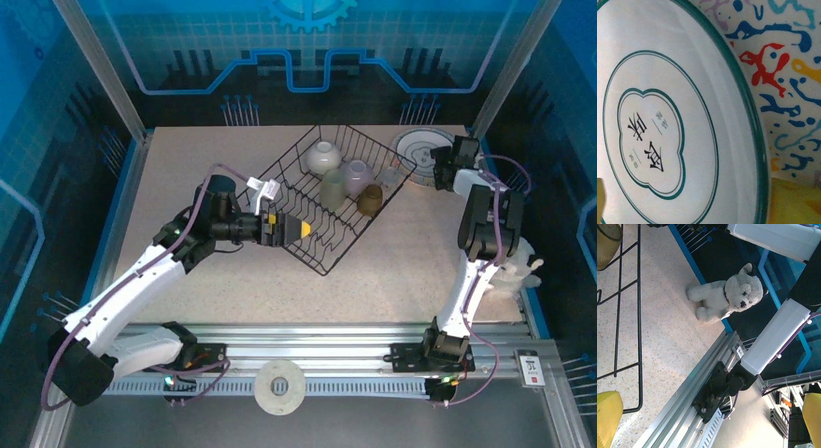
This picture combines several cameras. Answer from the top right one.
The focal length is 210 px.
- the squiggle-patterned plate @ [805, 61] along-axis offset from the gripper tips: 18 mm
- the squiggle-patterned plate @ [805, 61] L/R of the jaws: Right
